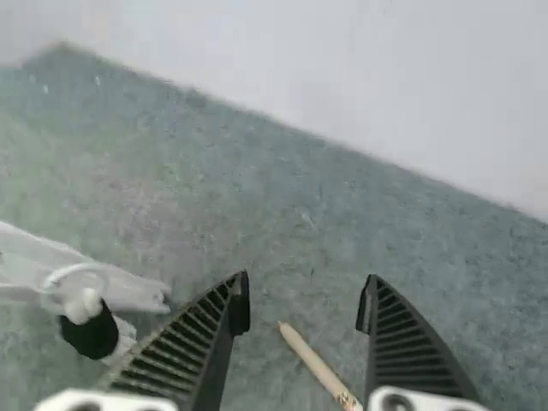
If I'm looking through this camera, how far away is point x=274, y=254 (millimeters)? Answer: Its depth is about 386 mm.
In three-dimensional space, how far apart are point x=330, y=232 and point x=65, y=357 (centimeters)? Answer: Around 26.1 cm.
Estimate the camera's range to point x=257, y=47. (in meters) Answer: It's 0.480 m away.
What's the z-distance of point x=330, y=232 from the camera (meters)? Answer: The camera is 0.407 m from point x=330, y=232.
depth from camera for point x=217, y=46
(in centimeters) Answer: It's about 50.9 cm away.
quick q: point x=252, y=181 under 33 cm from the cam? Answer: No
